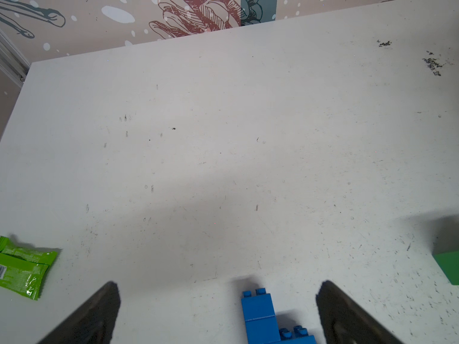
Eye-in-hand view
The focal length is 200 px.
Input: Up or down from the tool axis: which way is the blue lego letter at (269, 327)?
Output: It's down.
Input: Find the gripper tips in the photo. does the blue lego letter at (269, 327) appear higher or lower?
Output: The blue lego letter at (269, 327) is lower in the photo.
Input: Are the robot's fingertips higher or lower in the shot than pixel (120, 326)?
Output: The robot's fingertips are higher in the shot.
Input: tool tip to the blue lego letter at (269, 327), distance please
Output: 0.146 m from the fingertips.
